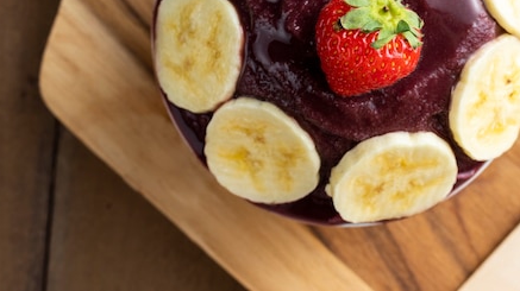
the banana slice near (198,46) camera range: 0.43m.
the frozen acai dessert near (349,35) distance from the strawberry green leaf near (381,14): 0.01m.
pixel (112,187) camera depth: 0.53m.
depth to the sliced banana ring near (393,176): 0.43m.
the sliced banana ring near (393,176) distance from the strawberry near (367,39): 0.06m.
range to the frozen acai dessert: 0.39m.
